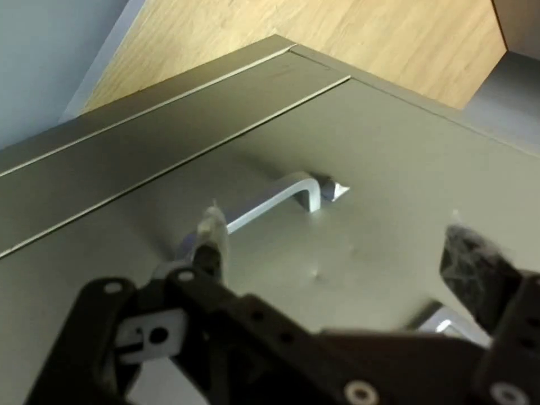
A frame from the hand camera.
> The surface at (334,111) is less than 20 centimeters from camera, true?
No.
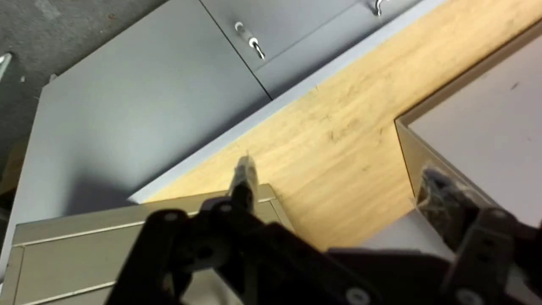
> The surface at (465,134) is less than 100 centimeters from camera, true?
Yes.
